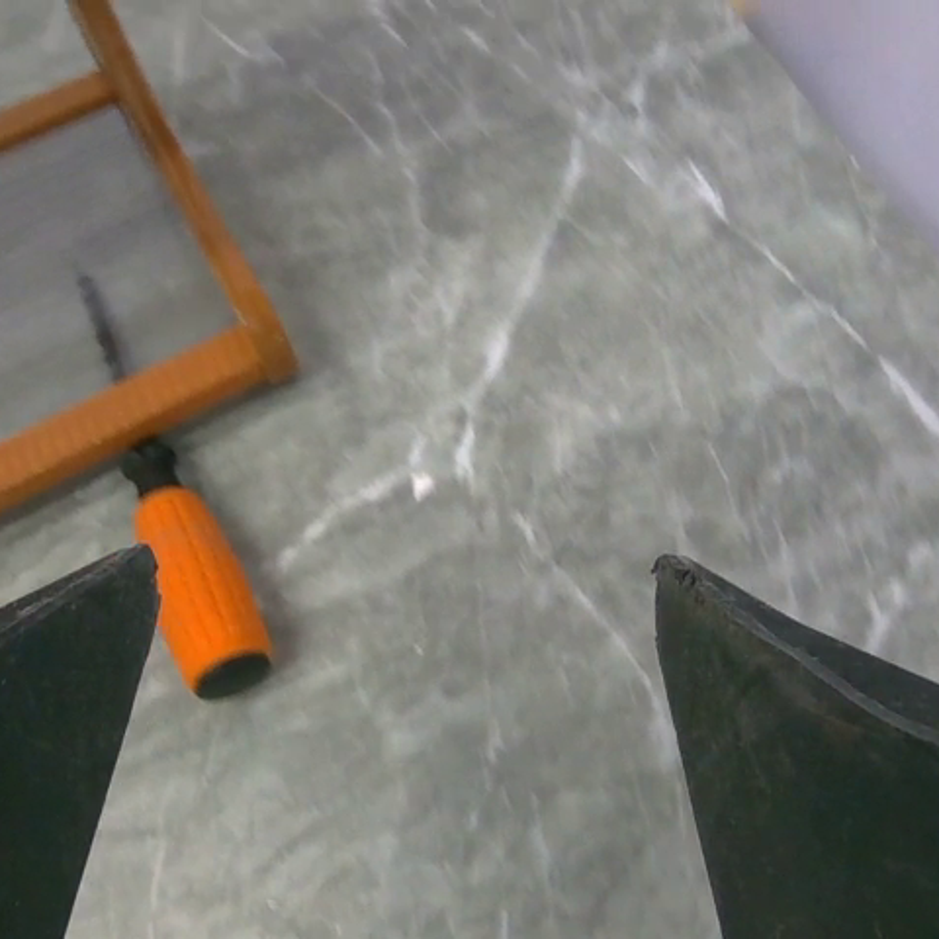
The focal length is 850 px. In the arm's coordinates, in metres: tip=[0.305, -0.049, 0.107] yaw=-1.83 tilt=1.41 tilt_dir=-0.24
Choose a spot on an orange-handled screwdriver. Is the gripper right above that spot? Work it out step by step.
Orange-handled screwdriver: pixel (212, 626)
Spot straight below the gripper: (459, 718)
Error right in the picture ≈ -0.064 m
Error up in the picture ≈ 0.019 m
Picture right, in the arm's axes = (cos(yaw), sin(yaw)) = (cos(-1.83), sin(-1.83)) = (-0.256, -0.967)
Picture up, in the arm's axes = (-sin(yaw), cos(yaw)) = (0.967, -0.256)
Move = error right * picture right + error up * picture up = -0.064 * (-0.256, -0.967) + 0.019 * (0.967, -0.256) = (0.035, 0.057) m
Target = tip + move = (0.305, -0.049) + (0.035, 0.057) = (0.340, 0.008) m
Distance to move = sqrt(0.035^2 + 0.057^2) = 0.067 m
Lined up (within 0.02 m)? 0.067 >= 0.02, so no
